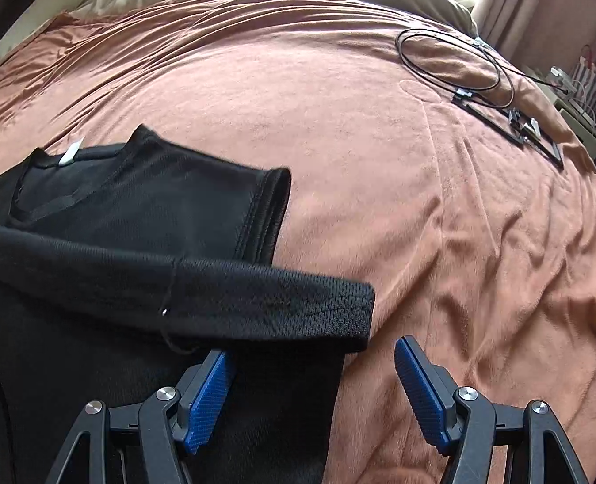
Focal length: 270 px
- dist point (x=482, y=383) to point (x=437, y=108) in mm?
- 305 mm
- dist point (x=304, y=406) to point (x=506, y=352) in mm?
- 148 mm
- dist point (x=497, y=172) to point (x=265, y=172) in mm?
- 241 mm
- I need to know: is point (x=437, y=108) nearer the camera than point (x=205, y=250) is? Answer yes or no.
- no
- Can you tell me which is farther away, point (x=304, y=406) or point (x=265, y=172)?
- point (x=265, y=172)
